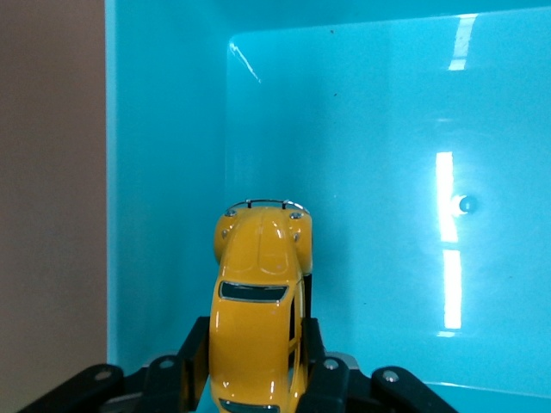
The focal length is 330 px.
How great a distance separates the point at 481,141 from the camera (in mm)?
190

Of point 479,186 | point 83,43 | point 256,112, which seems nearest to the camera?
point 479,186

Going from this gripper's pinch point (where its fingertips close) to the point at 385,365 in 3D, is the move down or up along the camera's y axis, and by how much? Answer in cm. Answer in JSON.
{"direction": "down", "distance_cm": 3.4}

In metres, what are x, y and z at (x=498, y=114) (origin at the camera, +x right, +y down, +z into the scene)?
(0.125, -0.054, 0.187)

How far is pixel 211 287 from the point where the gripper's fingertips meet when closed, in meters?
0.056

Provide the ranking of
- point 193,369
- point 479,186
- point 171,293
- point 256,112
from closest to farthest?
1. point 193,369
2. point 171,293
3. point 479,186
4. point 256,112

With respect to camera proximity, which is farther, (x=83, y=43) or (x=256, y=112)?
(x=83, y=43)

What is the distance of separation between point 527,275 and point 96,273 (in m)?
0.284

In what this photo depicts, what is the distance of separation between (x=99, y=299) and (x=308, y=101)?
208 millimetres

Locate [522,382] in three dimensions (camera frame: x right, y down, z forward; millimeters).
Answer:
(140, 99, 191)

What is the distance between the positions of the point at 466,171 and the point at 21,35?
0.329 m

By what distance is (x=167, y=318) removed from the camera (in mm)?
163

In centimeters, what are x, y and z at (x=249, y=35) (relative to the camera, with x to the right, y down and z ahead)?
(-1.9, -11.2, 21.3)

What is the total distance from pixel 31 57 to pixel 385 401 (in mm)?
319

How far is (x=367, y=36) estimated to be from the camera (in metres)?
0.199

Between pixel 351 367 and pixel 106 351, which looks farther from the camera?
pixel 106 351

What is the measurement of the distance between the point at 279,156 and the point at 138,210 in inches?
3.95

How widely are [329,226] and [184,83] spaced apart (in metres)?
0.118

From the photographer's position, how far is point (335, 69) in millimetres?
204

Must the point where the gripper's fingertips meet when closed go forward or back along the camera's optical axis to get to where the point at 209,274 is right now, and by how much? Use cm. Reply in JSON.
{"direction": "forward", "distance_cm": 4.2}

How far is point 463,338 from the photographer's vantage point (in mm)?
196

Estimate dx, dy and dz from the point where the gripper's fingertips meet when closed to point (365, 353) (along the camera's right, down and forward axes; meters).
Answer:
(0.065, 0.027, 0.044)

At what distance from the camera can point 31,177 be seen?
0.840ft

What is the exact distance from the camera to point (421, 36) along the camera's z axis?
0.193 meters

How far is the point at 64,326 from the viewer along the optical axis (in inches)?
10.05

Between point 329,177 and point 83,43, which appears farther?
point 83,43

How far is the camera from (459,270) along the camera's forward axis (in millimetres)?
195
